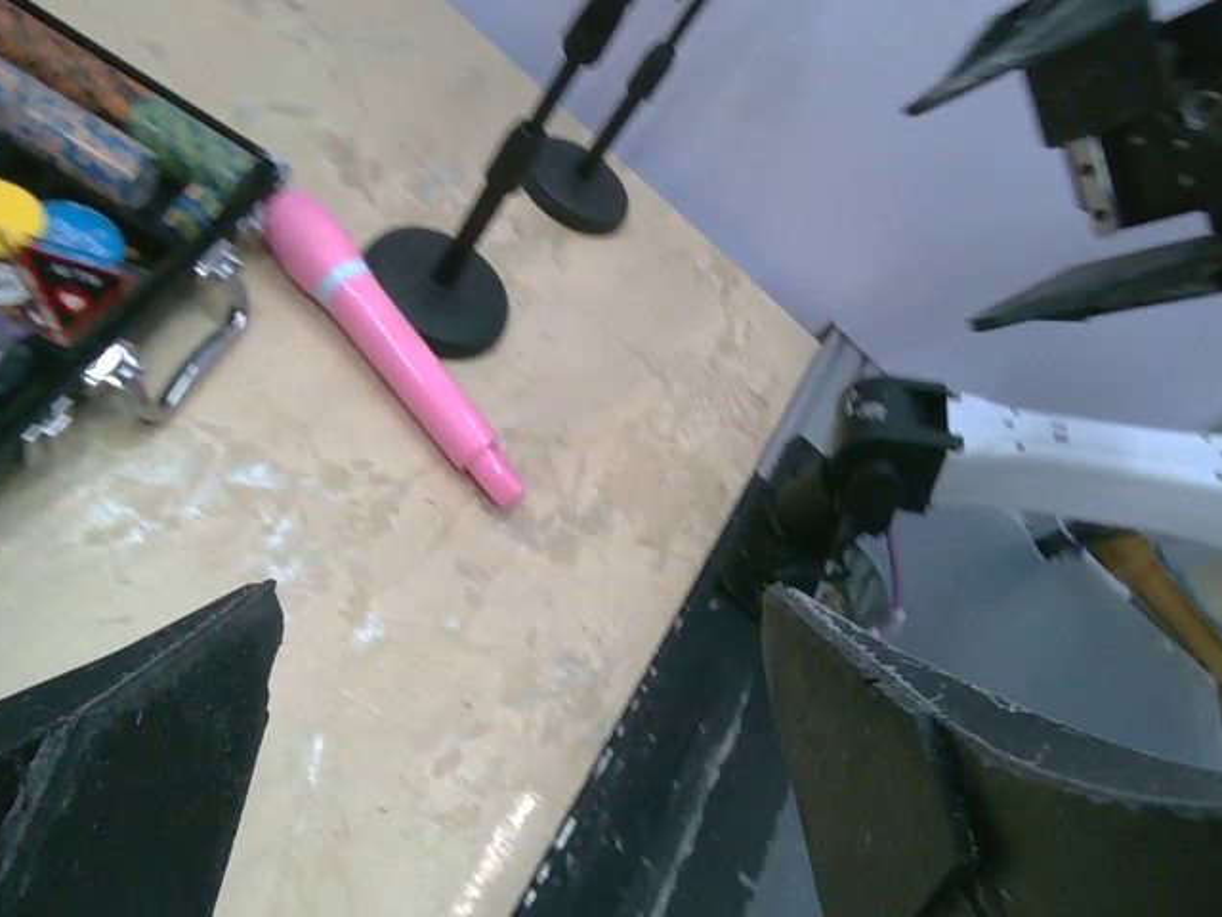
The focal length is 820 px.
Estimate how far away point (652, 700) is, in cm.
48.6
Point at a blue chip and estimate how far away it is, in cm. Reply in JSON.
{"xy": [83, 237], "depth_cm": 43.8}
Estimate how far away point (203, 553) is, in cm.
40.0
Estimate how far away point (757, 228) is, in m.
0.815
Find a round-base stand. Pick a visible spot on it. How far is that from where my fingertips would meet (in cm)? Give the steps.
Where the fingertips would meet: pixel (519, 600), depth ≈ 14.8 cm
Round-base stand: pixel (453, 314), depth ≈ 55.3 cm
Forward = object depth − fingertip depth = 55.3 − 14.8 = 40.5 cm
Right of the fingertips ≈ -6.7 cm
Down from the fingertips ≈ -12.6 cm
Total distance = √(forward² + right² + down²) = √(40.5² + (-6.7)² + (-12.6)²) = 42.9 cm
